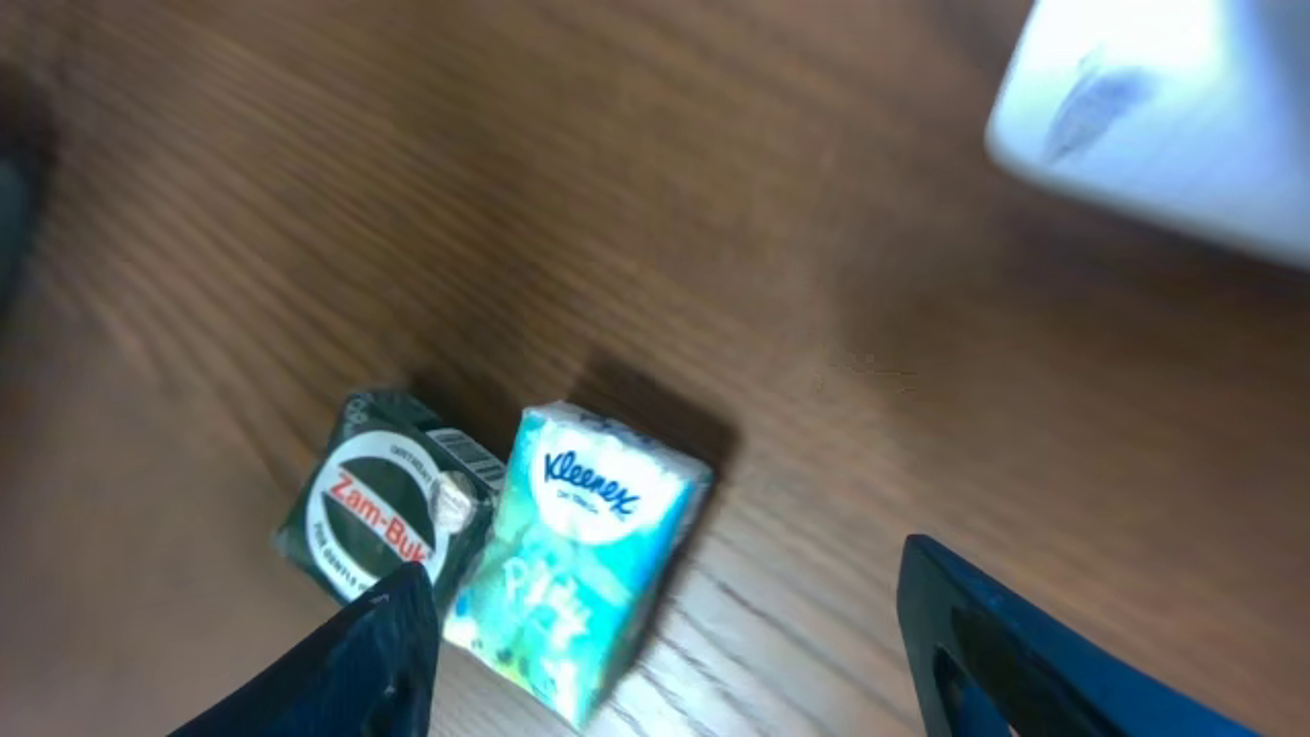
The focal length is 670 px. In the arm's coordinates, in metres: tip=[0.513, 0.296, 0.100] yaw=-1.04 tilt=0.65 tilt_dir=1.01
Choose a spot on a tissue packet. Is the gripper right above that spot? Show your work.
Tissue packet: pixel (602, 494)
Spot straight below the gripper: (766, 534)
Offset right in the picture ≈ -0.038 m
Offset up in the picture ≈ 0.013 m
Picture right, in the arm's axes = (cos(yaw), sin(yaw)) = (cos(-1.04), sin(-1.04)) = (0.506, -0.862)
Picture up, in the arm's axes = (-sin(yaw), cos(yaw)) = (0.862, 0.506)
Move = offset right * picture right + offset up * picture up = -0.038 * (0.506, -0.862) + 0.013 * (0.862, 0.506) = (-0.008, 0.039) m
Goal = tip + move = (0.513, 0.296) + (-0.008, 0.039) = (0.505, 0.335) m
Length of the move = sqrt((-0.008)^2 + 0.039^2) = 0.040 m
Lined up (within 0.02 m)? 0.040 >= 0.02, so no
